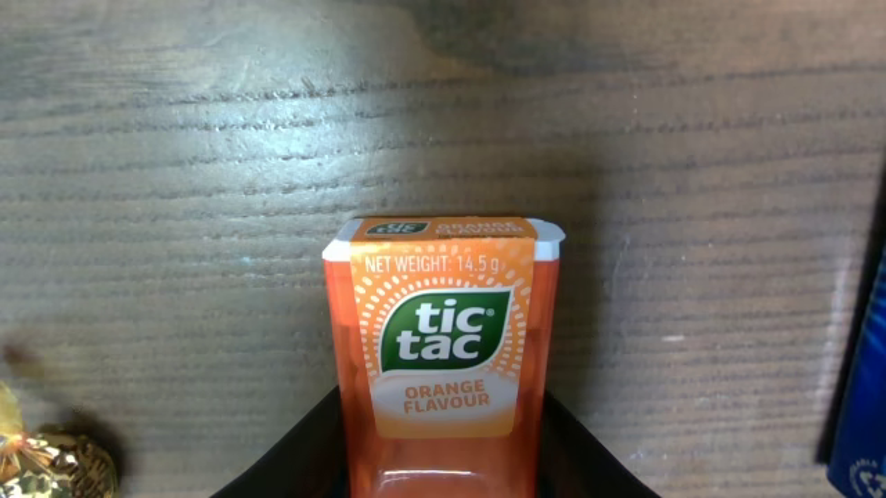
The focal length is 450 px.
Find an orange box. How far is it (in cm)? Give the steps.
Position in the image: (440, 282)
Opposite edges: (337, 357), (546, 357)
Apparent size = 546 - 337 = 209 px
Real size ≈ 3.5 cm
Distance = focal length · real size / apparent size = 450 · 3.5 / 209 = 7.5 cm
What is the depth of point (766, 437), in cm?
10.3
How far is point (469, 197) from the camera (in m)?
0.08
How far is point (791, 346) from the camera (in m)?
0.10
